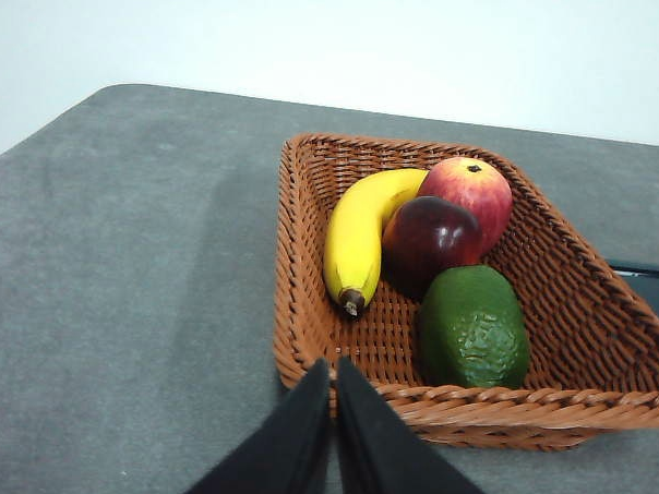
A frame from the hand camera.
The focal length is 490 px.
depth reading for point (496, 445)	25 cm
farther-by point (84, 80) vs point (207, 219)	28 cm
the dark maroon fruit seen at (431, 238) depth (from camera)	30 cm
camera depth of the wicker basket seen at (299, 318)	22 cm
shallower of point (450, 457) and point (589, 117)	point (450, 457)
nearer the camera, point (370, 329) or point (314, 51)	point (370, 329)
